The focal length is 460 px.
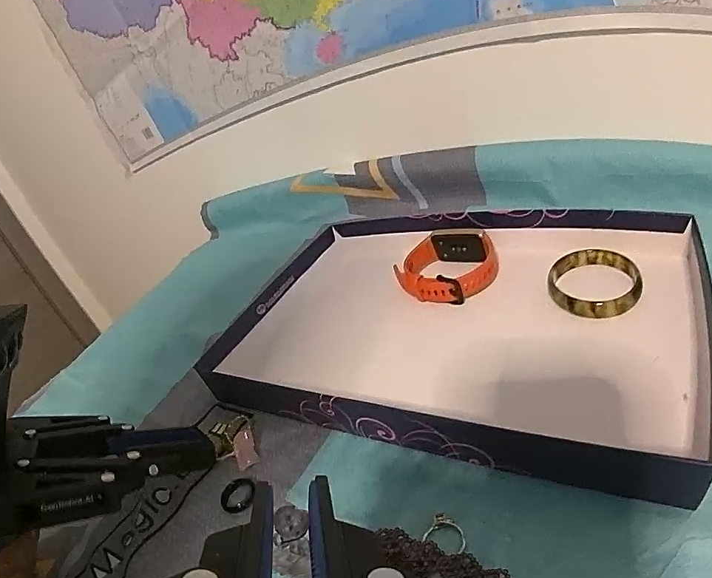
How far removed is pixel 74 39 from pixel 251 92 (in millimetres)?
396

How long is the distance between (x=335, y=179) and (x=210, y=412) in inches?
12.42

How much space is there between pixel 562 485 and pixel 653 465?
0.046 metres

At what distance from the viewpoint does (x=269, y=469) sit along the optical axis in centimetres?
23.0

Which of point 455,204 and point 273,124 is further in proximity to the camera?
point 273,124

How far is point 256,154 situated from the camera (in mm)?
578

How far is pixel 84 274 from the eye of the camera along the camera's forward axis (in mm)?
1276

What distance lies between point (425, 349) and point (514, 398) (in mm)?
69

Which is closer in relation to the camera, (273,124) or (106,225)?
(273,124)

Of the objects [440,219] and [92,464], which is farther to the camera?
[440,219]

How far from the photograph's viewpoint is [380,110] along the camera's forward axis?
44.9 centimetres

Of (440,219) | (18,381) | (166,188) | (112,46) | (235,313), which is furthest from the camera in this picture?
(18,381)

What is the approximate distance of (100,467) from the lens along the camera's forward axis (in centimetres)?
18.3

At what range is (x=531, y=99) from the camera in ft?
1.170

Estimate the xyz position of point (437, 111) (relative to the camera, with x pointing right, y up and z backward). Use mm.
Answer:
(82, 175, -417)

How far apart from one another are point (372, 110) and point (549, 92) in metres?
0.185

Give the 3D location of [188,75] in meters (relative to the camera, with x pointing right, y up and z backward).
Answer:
(-0.210, 0.302, -0.539)

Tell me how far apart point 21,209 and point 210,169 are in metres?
0.977

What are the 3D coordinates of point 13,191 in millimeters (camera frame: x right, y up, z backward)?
(-1055, 376, -1127)

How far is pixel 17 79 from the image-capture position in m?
0.746

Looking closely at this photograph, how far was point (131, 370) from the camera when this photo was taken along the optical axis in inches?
15.52

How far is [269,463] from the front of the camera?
9.22 inches

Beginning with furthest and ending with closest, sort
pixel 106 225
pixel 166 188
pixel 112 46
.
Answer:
pixel 106 225, pixel 166 188, pixel 112 46
